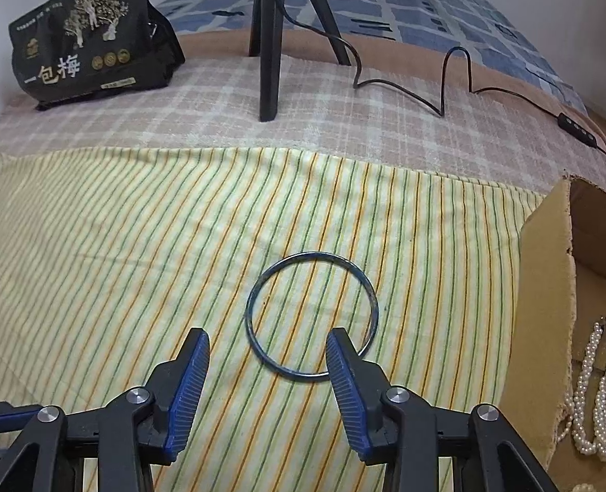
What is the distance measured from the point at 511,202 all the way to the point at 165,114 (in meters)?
0.306

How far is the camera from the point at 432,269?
0.174 metres

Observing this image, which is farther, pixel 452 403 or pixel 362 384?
pixel 452 403

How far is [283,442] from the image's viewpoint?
12.8cm

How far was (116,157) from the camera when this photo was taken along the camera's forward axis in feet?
0.740

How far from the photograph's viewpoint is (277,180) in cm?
20.7

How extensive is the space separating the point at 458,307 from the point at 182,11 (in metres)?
0.736

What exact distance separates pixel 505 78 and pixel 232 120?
1.246 feet

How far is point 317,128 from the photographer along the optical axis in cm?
23.9

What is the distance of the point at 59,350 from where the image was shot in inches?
5.61

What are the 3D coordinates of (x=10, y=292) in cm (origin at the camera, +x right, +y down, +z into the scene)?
(-22.0, 3.4, 15.9)

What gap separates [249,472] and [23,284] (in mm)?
206

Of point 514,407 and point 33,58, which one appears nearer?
point 514,407

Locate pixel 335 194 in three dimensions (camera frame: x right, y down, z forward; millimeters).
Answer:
(21, -33, 199)

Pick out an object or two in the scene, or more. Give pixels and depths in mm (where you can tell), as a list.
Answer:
- cardboard box (549,324)
- black snack bag (91,34): 229 mm
- black tripod (272,19): 210 mm
- thin dark bangle (311,315)

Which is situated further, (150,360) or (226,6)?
(226,6)

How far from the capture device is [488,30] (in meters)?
0.519

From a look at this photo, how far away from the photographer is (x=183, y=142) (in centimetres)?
23.2
